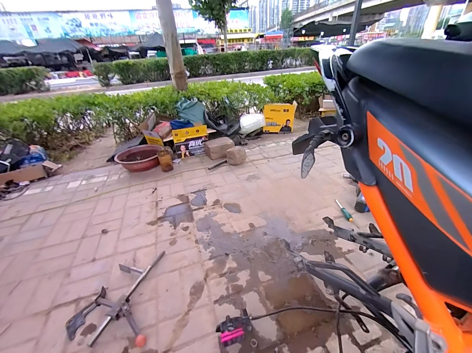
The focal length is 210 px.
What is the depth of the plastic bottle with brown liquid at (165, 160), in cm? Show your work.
Edge pixels: (163, 149), (168, 172)
Real size across the line of sight ≈ 18.7 cm
Size in the image = √((168 − 163)² + (172 − 149)²) = 24 px
Depth = focal length × real size ÷ size in the image = 210 × 18.7 ÷ 24 = 163.6 cm
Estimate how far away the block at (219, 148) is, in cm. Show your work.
Edge pixels: (204, 151), (234, 144)
Real size across the line of sight ≈ 28.2 cm
Size in the image = √((234 − 204)² + (151 − 144)²) = 31 px
Depth = focal length × real size ÷ size in the image = 210 × 28.2 ÷ 31 = 191.0 cm
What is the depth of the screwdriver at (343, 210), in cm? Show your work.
Edge pixels: (335, 200), (352, 220)
Real size across the line of sight ≈ 15.3 cm
Size in the image = √((352 − 335)² + (220 − 200)²) = 26 px
Depth = focal length × real size ÷ size in the image = 210 × 15.3 ÷ 26 = 123.6 cm
